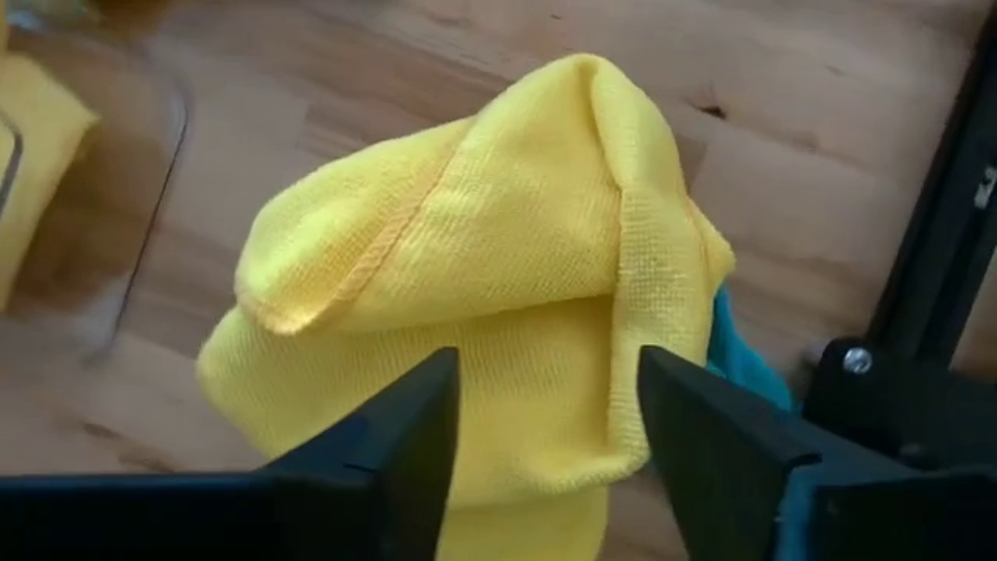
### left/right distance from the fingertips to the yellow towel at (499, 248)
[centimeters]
left: 1.3 cm

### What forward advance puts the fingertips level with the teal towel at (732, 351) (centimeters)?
8.5 cm

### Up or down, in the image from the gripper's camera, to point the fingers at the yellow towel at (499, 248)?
up

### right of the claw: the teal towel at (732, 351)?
yep

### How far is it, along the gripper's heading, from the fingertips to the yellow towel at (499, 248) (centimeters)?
3.7 cm

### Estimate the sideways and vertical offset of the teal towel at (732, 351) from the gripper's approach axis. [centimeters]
right: 8.0 cm; down: 4.2 cm

